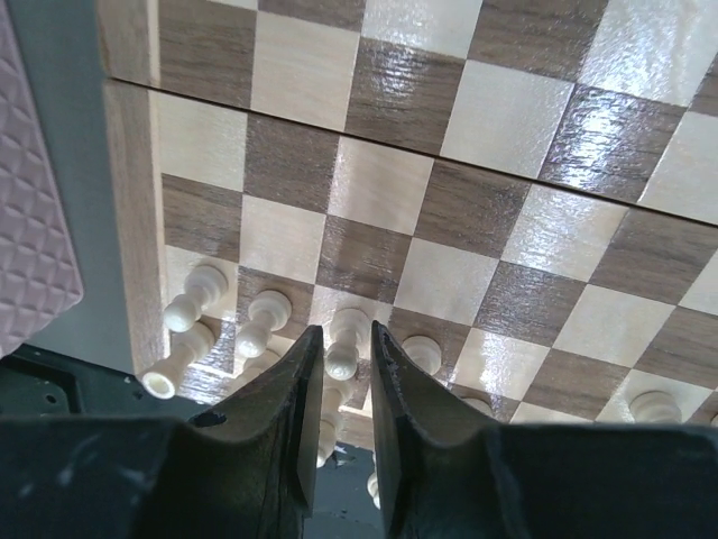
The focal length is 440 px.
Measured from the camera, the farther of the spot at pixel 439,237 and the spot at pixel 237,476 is the spot at pixel 439,237.
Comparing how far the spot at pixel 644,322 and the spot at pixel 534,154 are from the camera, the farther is the spot at pixel 644,322.
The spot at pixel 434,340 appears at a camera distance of 17.2 centimetres.
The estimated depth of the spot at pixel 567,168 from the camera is 13.1 centimetres.
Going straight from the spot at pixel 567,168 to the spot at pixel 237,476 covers 12.5 centimetres.
